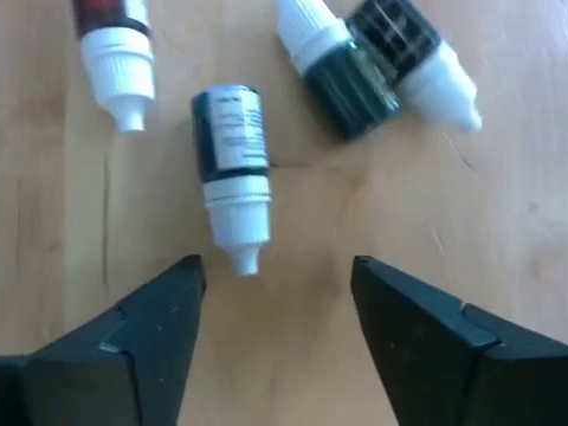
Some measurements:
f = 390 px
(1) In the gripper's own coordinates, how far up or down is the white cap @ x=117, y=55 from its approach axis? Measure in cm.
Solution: 6 centimetres up in the wrist view.
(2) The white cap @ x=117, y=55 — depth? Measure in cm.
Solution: Looks like 9 centimetres.
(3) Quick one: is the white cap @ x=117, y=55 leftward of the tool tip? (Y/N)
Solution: Y
